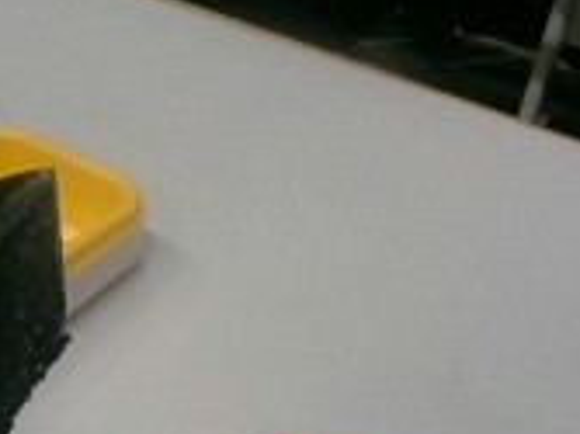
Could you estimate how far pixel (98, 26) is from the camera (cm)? Maybe 53.2 cm.
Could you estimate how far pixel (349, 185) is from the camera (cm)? Maybe 40.1 cm.
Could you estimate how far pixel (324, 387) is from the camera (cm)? Maybe 28.8 cm.
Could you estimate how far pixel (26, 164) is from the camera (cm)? Maybe 33.3 cm.
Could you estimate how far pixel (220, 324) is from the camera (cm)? Maybe 30.7 cm.
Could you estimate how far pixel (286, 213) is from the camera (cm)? Maybe 37.5 cm.
